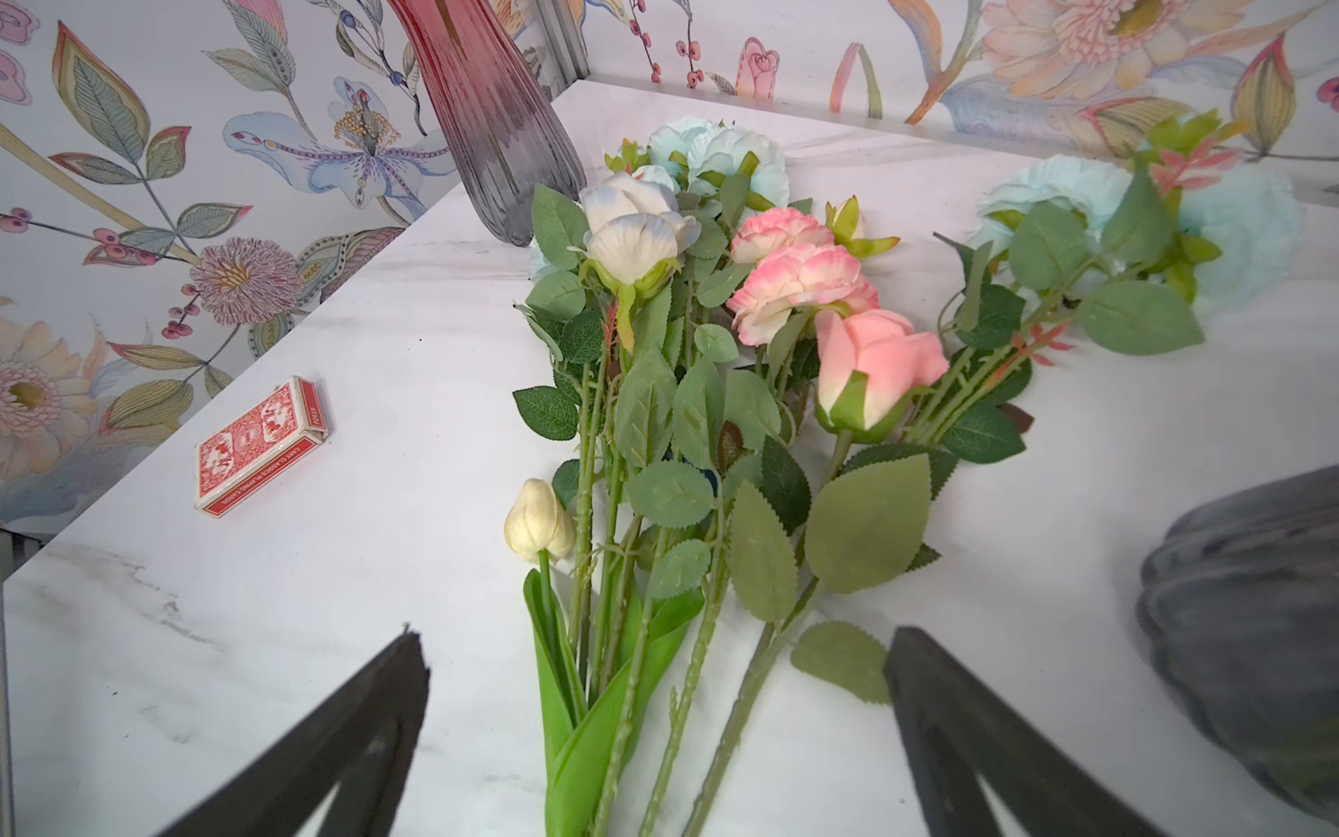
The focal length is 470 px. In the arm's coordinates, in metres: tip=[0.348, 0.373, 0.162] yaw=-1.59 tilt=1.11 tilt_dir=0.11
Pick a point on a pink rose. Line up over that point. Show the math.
Pink rose: pixel (806, 274)
Going straight down, the gripper lands at: (733, 722)
Offset right in the image ~ 0.060 m
Offset up in the image ~ 0.172 m
Image right, in the arm's axes = (cos(yaw), sin(yaw)) = (cos(-1.59), sin(-1.59)) = (-0.019, -1.000)
Image up, in the arm's axes = (-sin(yaw), cos(yaw)) = (1.000, -0.019)
Move = offset right * image right + offset up * image up = 0.060 * (-0.019, -1.000) + 0.172 * (1.000, -0.019) = (0.171, -0.063) m
Target = tip + move = (0.348, 0.373) + (0.171, -0.063) = (0.519, 0.310) m
Distance to move = sqrt(0.171**2 + (-0.063)**2) = 0.182 m
Lined up before the move (within 0.02 m)? 0.182 >= 0.02, so no
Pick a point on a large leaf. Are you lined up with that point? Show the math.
Large leaf: pixel (872, 510)
Going straight down, the gripper lands at: (733, 722)
Offset right in the image ~ 0.071 m
Offset up in the image ~ 0.072 m
Image right, in the arm's axes = (cos(yaw), sin(yaw)) = (cos(-1.59), sin(-1.59)) = (-0.019, -1.000)
Image up, in the arm's axes = (-sin(yaw), cos(yaw)) = (1.000, -0.019)
Move = offset right * image right + offset up * image up = 0.071 * (-0.019, -1.000) + 0.072 * (1.000, -0.019) = (0.071, -0.072) m
Target = tip + move = (0.348, 0.373) + (0.071, -0.072) = (0.419, 0.301) m
Distance to move = sqrt(0.071**2 + (-0.072)**2) = 0.101 m
Lined up (within 0.02 m)? 0.101 >= 0.02, so no
